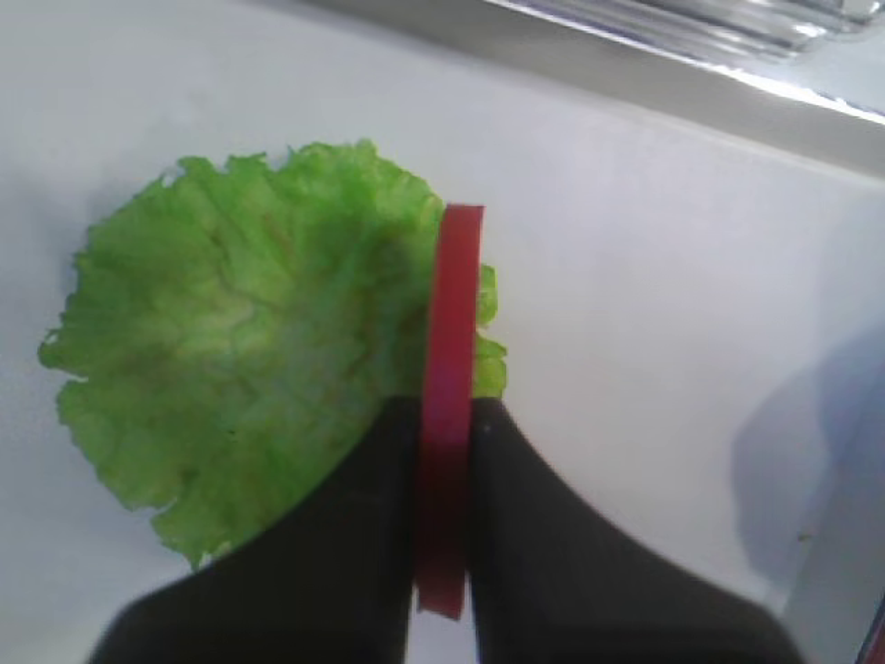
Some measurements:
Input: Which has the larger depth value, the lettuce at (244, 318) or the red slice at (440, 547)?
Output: The lettuce is more distant.
